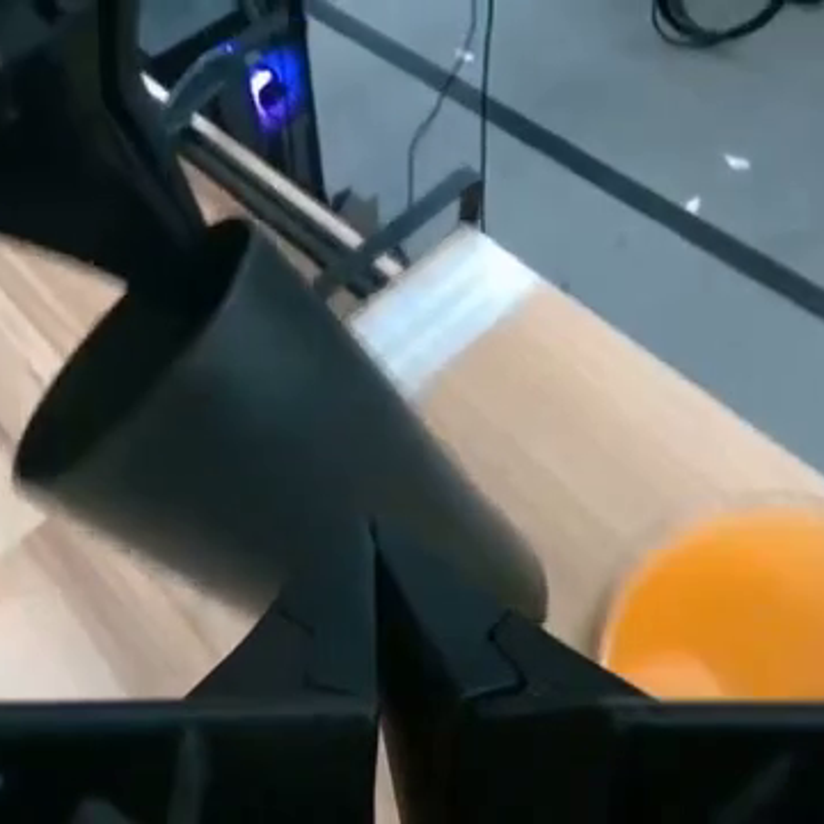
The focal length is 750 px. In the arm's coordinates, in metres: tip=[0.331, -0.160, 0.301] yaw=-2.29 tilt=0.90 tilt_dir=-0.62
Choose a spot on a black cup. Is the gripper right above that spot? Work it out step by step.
Black cup: pixel (266, 458)
Going straight down, the gripper lands at: (399, 769)
Error right in the picture ≈ -0.023 m
Error up in the picture ≈ 0.031 m
Picture right, in the arm's axes = (cos(yaw), sin(yaw)) = (cos(-2.29), sin(-2.29)) = (-0.659, -0.752)
Picture up, in the arm's axes = (-sin(yaw), cos(yaw)) = (0.752, -0.659)
Move = error right × picture right + error up × picture up = -0.023 × (-0.659, -0.752) + 0.031 × (0.752, -0.659) = (0.038, -0.003) m
Goal = tip + move = (0.331, -0.160) + (0.038, -0.003) = (0.369, -0.163) m
Distance to move = √(0.038² + (-0.003)²) = 0.038 m
Lined up (within 0.02 m)? 0.038 ≥ 0.02, so no
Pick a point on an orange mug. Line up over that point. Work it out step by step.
Orange mug: pixel (793, 607)
Going straight down, the gripper lands at: (399, 769)
Error right in the picture ≈ 0.098 m
Error up in the picture ≈ 0.013 m
Picture right, in the arm's axes = (cos(yaw), sin(yaw)) = (cos(-2.29), sin(-2.29)) = (-0.659, -0.752)
Picture up, in the arm's axes = (-sin(yaw), cos(yaw)) = (0.752, -0.659)
Move = error right × picture right + error up × picture up = 0.098 × (-0.659, -0.752) + 0.013 × (0.752, -0.659) = (-0.055, -0.082) m
Goal = tip + move = (0.331, -0.160) + (-0.055, -0.082) = (0.276, -0.242) m
Distance to move = √((-0.055)² + (-0.082)²) = 0.099 m
Lined up to begin with (within 0.02 m)? 0.099 ≥ 0.02, so no
